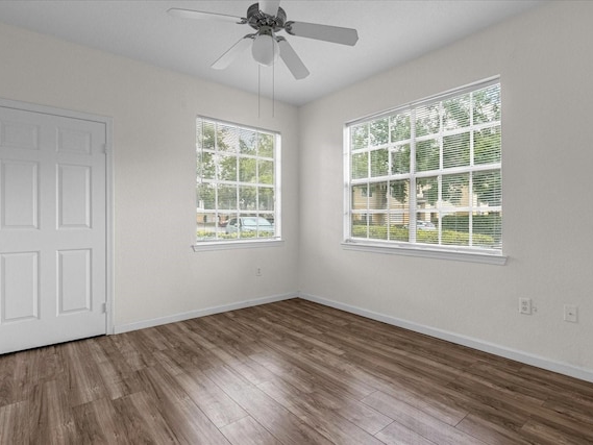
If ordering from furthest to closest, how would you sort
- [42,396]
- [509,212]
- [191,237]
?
[191,237], [509,212], [42,396]

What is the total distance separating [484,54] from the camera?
113 inches

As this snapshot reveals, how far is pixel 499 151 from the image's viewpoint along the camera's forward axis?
9.25 feet

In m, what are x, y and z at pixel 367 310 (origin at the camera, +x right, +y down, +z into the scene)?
(0.84, 1.03, 3.93)

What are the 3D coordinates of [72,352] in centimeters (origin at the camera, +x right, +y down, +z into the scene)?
(-192, 112, 295)

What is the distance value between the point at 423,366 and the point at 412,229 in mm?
1423

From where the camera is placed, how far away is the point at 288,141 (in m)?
4.76

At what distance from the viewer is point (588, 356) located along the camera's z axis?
2339mm

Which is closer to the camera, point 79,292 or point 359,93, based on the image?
point 79,292

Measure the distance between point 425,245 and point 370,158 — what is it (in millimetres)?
1220

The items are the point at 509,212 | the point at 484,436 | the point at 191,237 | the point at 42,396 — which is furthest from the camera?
the point at 191,237

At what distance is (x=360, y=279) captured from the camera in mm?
4016

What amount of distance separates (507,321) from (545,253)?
64 cm

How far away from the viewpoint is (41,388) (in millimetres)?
2331

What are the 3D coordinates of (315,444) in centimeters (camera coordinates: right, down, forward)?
(10, 113, 171)

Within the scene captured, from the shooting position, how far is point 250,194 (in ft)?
14.6

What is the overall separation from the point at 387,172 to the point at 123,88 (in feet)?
9.54

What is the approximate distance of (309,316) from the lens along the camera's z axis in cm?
397

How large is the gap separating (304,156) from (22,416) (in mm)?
3863

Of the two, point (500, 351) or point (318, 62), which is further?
point (318, 62)

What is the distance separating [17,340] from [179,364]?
1.50 meters

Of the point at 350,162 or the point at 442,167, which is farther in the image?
the point at 350,162

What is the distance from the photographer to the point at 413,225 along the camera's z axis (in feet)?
11.5
